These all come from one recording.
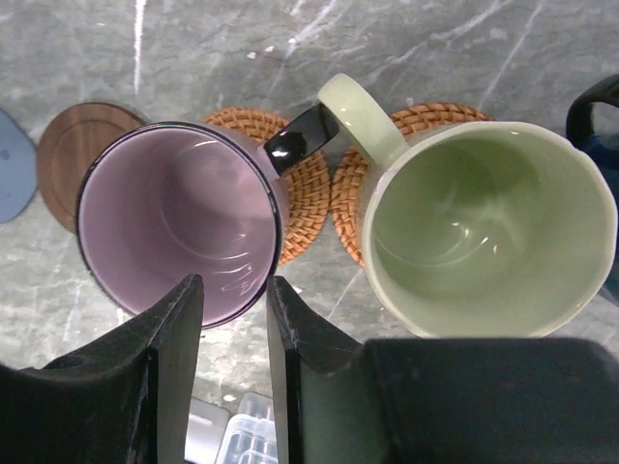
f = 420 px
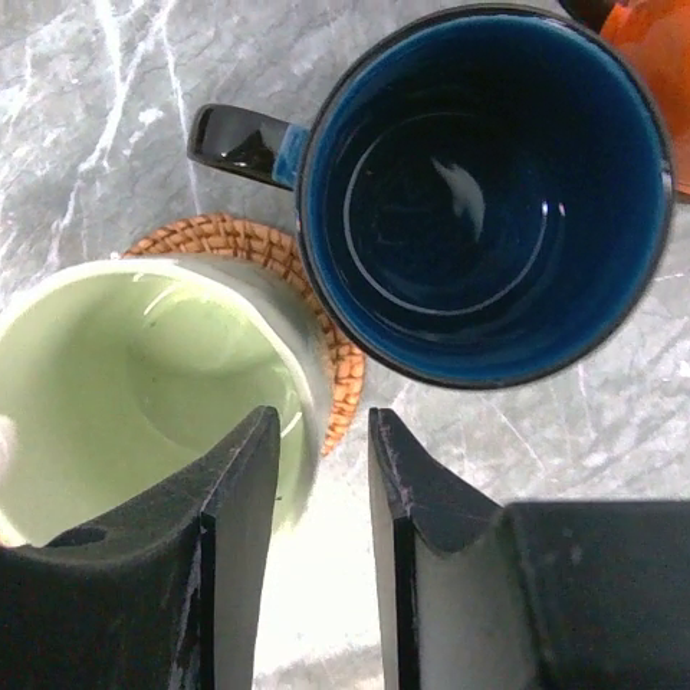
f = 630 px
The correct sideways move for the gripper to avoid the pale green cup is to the right.
